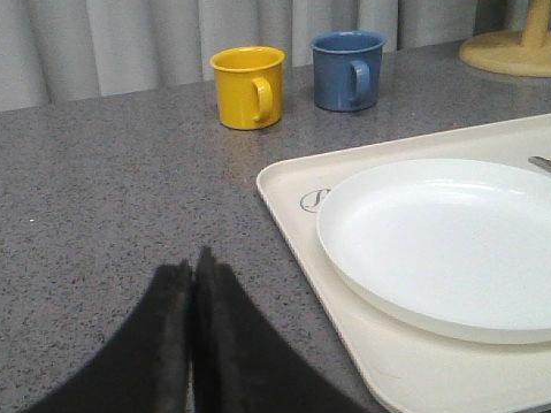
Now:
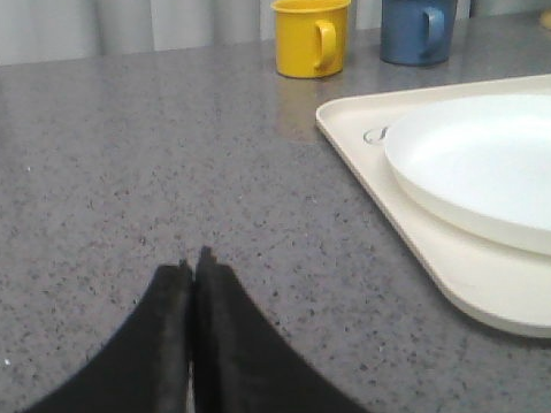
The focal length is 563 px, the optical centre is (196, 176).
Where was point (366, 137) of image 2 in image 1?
[302, 203]
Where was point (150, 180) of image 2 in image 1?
[104, 262]
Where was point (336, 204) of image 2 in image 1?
[277, 284]
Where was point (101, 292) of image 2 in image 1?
hidden
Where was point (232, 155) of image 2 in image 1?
[181, 229]
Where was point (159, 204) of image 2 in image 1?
[114, 292]
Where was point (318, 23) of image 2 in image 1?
[254, 81]
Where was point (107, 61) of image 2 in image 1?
[54, 110]
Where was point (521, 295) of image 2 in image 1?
[434, 382]
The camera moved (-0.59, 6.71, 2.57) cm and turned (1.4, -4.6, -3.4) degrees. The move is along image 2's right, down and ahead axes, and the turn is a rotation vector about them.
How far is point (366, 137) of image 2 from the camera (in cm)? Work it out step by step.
In image 1: (302, 203)
Lens distortion: small
With the camera's turn undone = (302, 203) rotated by (-1.4, 4.6, 3.4) degrees = (348, 225)
Shift in y = 225 - 137 = 88 px
Pixels from centre = 225 - 176 = 49 px
Depth = (focal length · move down - pixels from centre · move ahead) / shift = (563 · 6.71 - 49 · 2.57) / 88 = (3777.73 - 125.93) / 88 = 3651.8 / 88 = 41.5 cm
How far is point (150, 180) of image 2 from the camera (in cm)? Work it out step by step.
In image 1: (104, 262)
Lens distortion: small
With the camera's turn undone = (104, 262) rotated by (-1.4, 4.6, 3.4) degrees = (144, 271)
Shift in y = 271 - 180 = 91 px
Pixels from centre = 271 - 176 = 95 px
Depth = (focal length · move down - pixels from centre · move ahead) / shift = (563 · 6.71 - 95 · 2.57) / 91 = (3777.73 - 244.15) / 91 = 3533.58 / 91 = 38.8 cm
